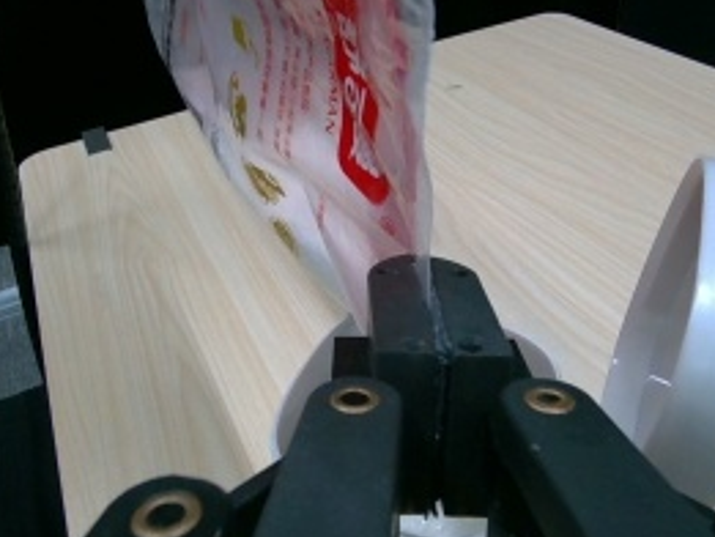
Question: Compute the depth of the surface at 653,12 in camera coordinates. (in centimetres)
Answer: 141.0 cm

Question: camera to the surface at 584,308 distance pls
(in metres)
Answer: 0.327 m

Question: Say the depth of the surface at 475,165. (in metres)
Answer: 0.446 m

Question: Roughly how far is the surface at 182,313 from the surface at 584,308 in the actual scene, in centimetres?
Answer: 22.9 cm

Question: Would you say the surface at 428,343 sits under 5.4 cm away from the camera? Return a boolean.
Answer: false

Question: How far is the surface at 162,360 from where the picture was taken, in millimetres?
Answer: 324 mm

